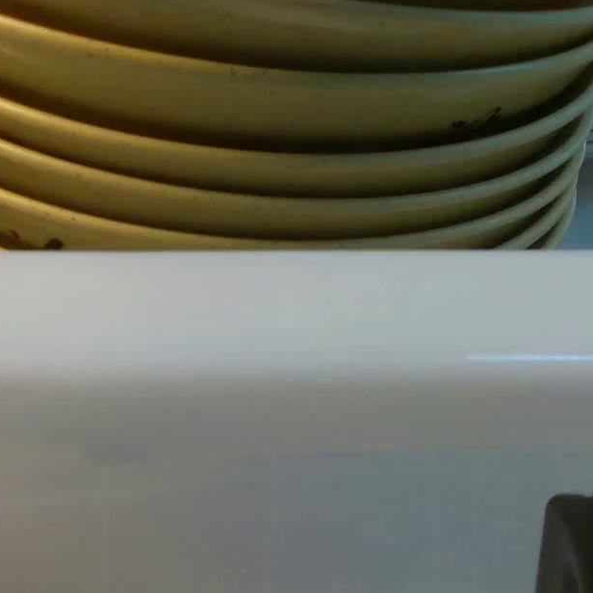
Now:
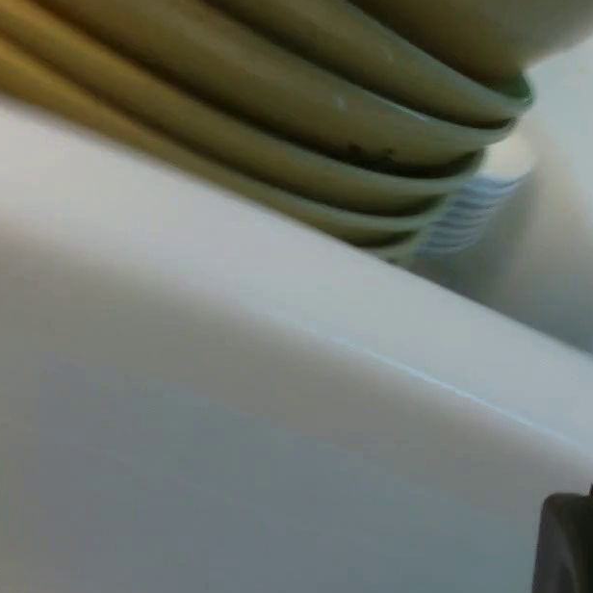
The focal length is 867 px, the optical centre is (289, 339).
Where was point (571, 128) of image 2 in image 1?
out of view
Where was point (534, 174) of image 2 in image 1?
out of view
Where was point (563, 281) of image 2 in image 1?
out of view
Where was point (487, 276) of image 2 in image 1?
out of view
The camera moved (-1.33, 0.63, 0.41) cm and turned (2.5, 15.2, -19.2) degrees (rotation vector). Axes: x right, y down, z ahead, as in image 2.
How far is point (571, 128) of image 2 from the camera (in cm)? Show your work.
In image 1: out of view, so can't triangulate
Depth ≈ 47.9 cm
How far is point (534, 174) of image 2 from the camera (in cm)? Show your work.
In image 1: out of view, so can't triangulate
Depth ≈ 49.6 cm
